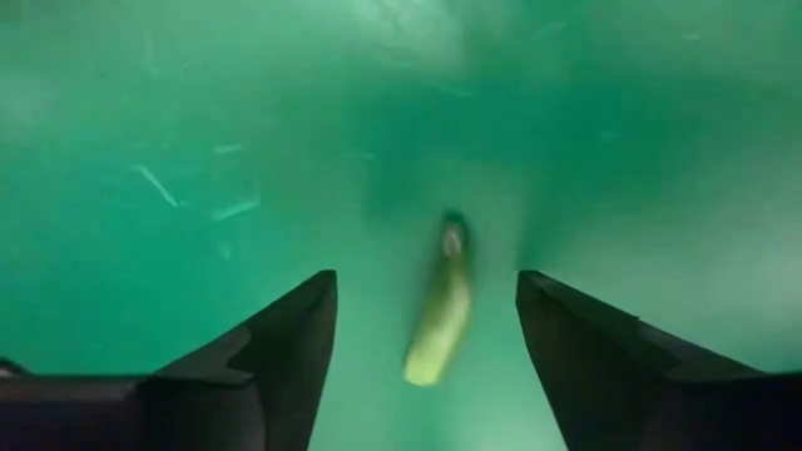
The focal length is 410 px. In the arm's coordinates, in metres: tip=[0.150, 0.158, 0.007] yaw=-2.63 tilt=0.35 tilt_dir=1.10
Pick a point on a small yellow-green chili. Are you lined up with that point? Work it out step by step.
Small yellow-green chili: at (437, 328)
Going straight down, the gripper lands at: (445, 277)
Error right in the image ≈ -0.001 m
Error up in the image ≈ -0.014 m
Image right, in the arm's axes = (cos(yaw), sin(yaw)) = (cos(-2.63), sin(-2.63)) = (-0.872, -0.490)
Image up, in the arm's axes = (-sin(yaw), cos(yaw)) = (0.490, -0.872)
Move = error right · image right + error up · image up = -0.001 · (-0.872, -0.490) + (-0.014) · (0.490, -0.872) = (-0.006, 0.013) m
New position = tip + move = (0.150, 0.158) + (-0.006, 0.013) = (0.144, 0.171) m
Length of the move = √((-0.006)² + 0.013²) = 0.014 m
Lined up (within 0.02 m)? 0.014 < 0.02, so yes
